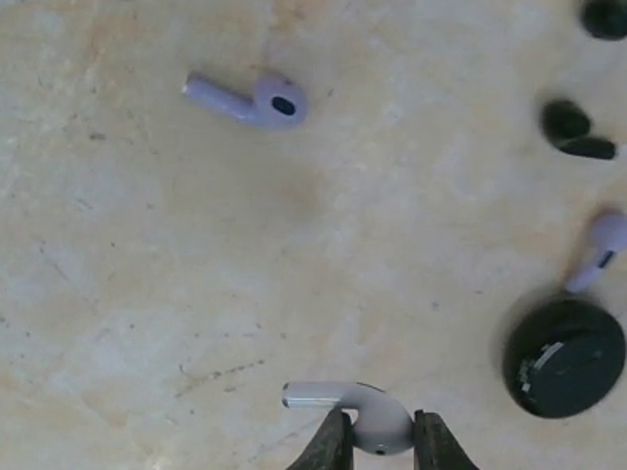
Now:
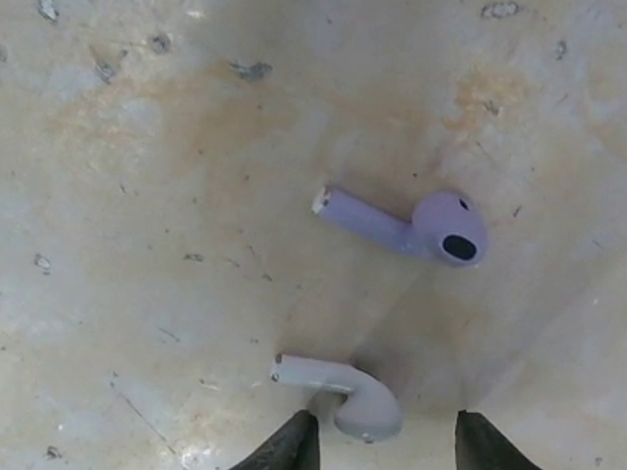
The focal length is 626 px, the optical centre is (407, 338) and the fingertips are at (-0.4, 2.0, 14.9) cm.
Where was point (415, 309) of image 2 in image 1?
[268, 174]
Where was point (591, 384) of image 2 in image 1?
[415, 237]
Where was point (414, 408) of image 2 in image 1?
[282, 263]
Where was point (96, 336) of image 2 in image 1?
[26, 208]
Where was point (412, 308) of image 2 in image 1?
[266, 172]
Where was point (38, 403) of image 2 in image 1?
out of view
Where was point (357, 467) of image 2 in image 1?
[244, 319]
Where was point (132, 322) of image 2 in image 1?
[54, 194]
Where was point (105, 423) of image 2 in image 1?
[38, 286]
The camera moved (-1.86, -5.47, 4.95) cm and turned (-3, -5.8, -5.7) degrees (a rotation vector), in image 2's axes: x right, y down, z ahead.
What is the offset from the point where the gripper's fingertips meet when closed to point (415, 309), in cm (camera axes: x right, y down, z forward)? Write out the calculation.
In image 1: (268, 174)
Lens distortion: small
With the camera's turn undone = (268, 174) rotated by (3, 5.8, 5.7) degrees = (350, 131)
Parallax in y = 131 - 309 = -178 px
Pixels from centre = 131 - 338 = -207 px
Depth = (focal length * move down - pixels from centre * move ahead) / parallax = (626 * (-5.47) - (-207) * 4.95) / (-178) = (-3424.22 - (-1024.65)) / (-178) = -2399.57 / (-178) = 13.5 cm
Right of the camera = (x - centre x) * depth / focal length = (415 - 407) * 13.5 / 626 = 0.2 cm
Down from the camera = (y - centre y) * depth / focal length = (309 - 338) * 13.5 / 626 = -0.6 cm
Offset = (right, down, depth) - fingertips = (0.2, -0.6, 13.5) - (-0.4, 2.0, 14.9) = (0.6, -2.6, -1.4) cm
If I closed now, would that point be between the fingertips? no
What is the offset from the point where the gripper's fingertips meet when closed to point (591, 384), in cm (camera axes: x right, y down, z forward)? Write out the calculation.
In image 1: (415, 237)
Lens distortion: small
With the camera's turn undone = (415, 237) rotated by (3, 5.8, 5.7) degrees = (491, 207)
Parallax in y = 207 - 384 = -177 px
Pixels from centre = 207 - 338 = -131 px
Depth = (focal length * move down - pixels from centre * move ahead) / parallax = (626 * (-5.47) - (-131) * 4.95) / (-177) = (-3424.22 - (-648.45)) / (-177) = -2775.77 / (-177) = 15.7 cm
Right of the camera = (x - centre x) * depth / focal length = (591 - 407) * 15.7 / 626 = 4.6 cm
Down from the camera = (y - centre y) * depth / focal length = (384 - 338) * 15.7 / 626 = 1.2 cm
Offset = (right, down, depth) - fingertips = (4.6, 1.2, 15.7) - (-0.4, 2.0, 14.9) = (5.0, -0.8, 0.8) cm
If I closed now, would that point be between the fingertips? maybe
